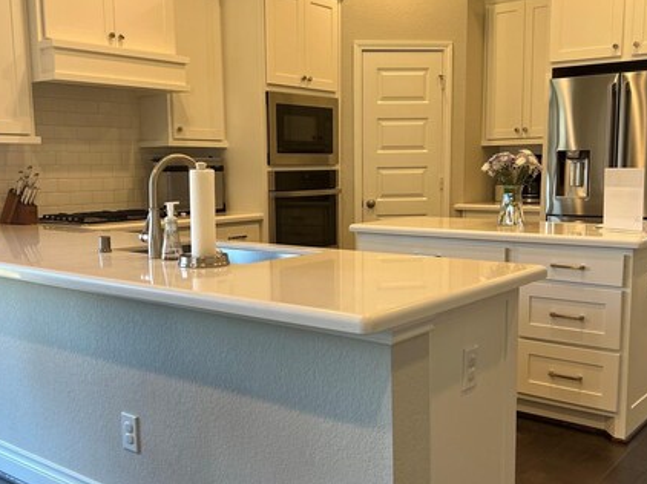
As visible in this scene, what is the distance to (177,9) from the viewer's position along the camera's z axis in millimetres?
4477

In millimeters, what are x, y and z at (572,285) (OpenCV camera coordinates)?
(1062, 187, 3052)

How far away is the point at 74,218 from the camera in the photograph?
3919 mm

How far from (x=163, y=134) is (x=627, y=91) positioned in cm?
287

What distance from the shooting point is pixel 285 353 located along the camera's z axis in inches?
72.1

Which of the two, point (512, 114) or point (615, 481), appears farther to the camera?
point (512, 114)

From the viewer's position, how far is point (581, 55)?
4.68m

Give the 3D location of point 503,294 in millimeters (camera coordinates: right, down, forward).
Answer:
(529, 156, 2103)

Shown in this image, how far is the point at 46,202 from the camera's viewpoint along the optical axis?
412 cm

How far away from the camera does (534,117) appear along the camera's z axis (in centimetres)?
550

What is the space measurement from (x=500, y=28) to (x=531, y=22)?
24cm

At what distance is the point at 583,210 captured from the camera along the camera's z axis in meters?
4.65

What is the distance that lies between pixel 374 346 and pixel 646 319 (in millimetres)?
1972

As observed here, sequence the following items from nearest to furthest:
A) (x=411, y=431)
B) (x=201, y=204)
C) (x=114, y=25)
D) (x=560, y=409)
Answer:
(x=411, y=431)
(x=201, y=204)
(x=560, y=409)
(x=114, y=25)

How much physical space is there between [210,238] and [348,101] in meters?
3.51

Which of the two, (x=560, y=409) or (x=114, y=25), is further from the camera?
(x=114, y=25)

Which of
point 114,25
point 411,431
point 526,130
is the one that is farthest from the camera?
point 526,130

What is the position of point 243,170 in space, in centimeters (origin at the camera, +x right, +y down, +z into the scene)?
(-53, -47, 475)

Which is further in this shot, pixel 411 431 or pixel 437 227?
pixel 437 227

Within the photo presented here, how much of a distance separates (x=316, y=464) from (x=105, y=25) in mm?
2916

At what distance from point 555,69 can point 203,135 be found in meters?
2.38

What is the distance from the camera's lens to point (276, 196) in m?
4.70

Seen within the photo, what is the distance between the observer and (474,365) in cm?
200
